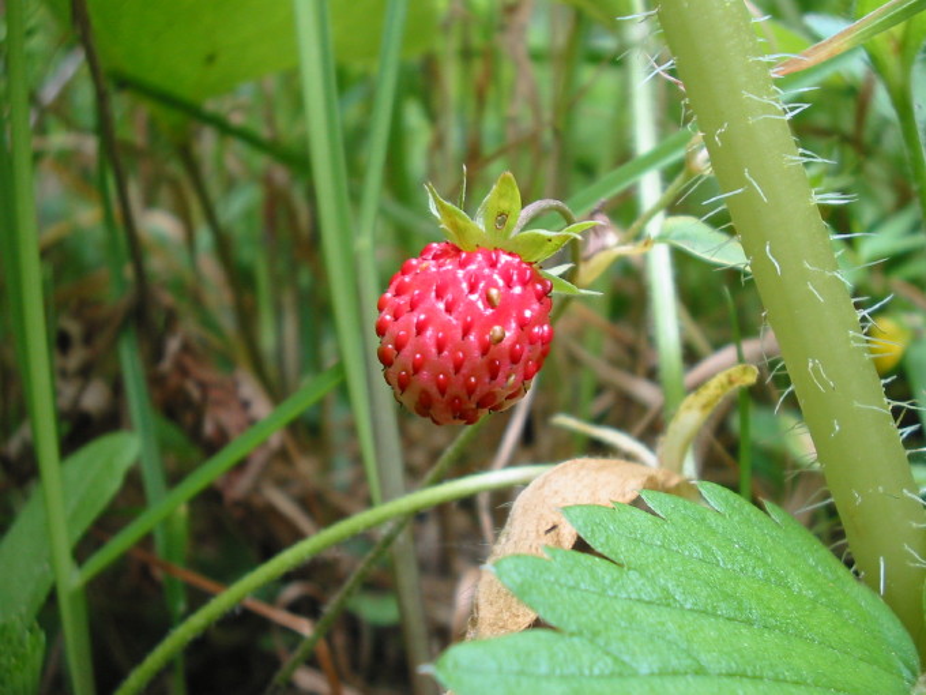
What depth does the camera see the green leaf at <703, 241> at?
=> about 10.9 cm
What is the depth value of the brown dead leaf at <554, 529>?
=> about 10.1 cm
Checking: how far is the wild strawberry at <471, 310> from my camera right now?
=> about 9.4 cm
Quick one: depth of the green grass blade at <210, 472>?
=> about 11.2 cm
